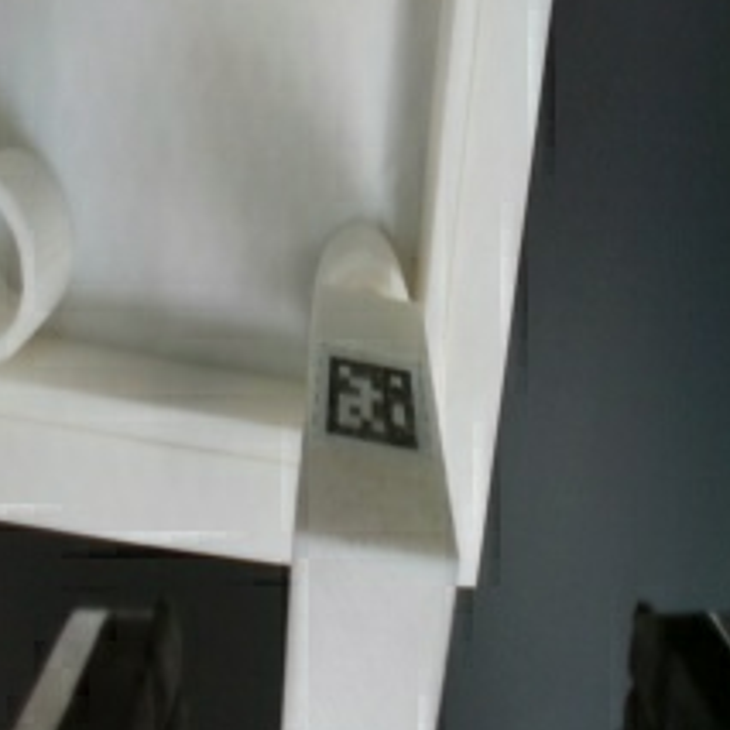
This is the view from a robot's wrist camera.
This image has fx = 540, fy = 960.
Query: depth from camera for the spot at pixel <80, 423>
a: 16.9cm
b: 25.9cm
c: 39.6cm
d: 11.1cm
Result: a
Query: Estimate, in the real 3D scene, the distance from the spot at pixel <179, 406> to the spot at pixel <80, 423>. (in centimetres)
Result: 3.0cm.
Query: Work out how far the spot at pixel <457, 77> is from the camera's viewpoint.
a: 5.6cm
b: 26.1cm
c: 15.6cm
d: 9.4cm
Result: c
